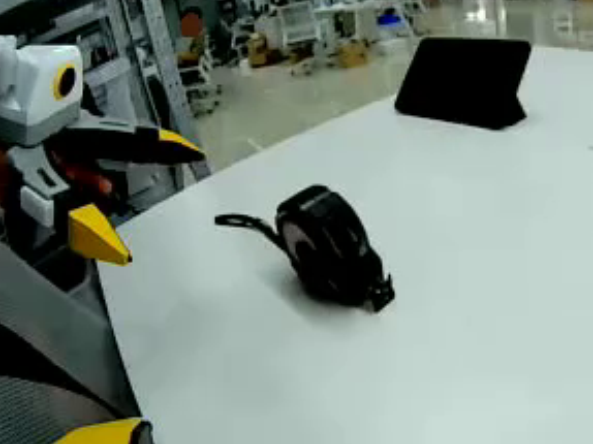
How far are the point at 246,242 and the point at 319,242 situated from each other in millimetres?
165

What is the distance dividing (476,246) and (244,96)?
12.764 feet

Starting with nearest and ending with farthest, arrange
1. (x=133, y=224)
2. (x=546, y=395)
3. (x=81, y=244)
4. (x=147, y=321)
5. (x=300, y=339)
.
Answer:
(x=546, y=395), (x=81, y=244), (x=300, y=339), (x=147, y=321), (x=133, y=224)

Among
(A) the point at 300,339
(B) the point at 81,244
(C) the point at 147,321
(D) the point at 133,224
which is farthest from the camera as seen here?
(D) the point at 133,224

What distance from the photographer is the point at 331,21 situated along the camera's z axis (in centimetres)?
436.1

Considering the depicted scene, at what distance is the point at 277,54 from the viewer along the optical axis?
190.58 inches

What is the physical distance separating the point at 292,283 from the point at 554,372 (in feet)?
0.780

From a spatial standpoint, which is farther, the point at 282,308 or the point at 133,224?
the point at 133,224

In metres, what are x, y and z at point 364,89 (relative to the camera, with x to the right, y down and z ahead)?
(0.498, -1.015, 3.226)

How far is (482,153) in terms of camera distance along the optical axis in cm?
51.0

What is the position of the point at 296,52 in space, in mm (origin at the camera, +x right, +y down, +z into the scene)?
(-61, -1860, 4612)

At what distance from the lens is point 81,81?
0.306 m

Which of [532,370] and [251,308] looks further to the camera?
[251,308]

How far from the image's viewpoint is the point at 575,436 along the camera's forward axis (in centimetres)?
19.2

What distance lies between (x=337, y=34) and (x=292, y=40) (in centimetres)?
49.9

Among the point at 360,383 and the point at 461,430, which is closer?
the point at 461,430

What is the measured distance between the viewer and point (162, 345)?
1.243ft

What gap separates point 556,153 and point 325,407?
41.1 centimetres

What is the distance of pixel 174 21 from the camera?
16.905ft

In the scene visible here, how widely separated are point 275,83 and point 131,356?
3981 millimetres

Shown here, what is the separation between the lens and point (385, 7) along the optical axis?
425.8cm

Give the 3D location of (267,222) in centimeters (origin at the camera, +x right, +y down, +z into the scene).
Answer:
(-3.4, 0.0, 50.7)

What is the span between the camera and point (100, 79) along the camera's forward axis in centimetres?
111.9
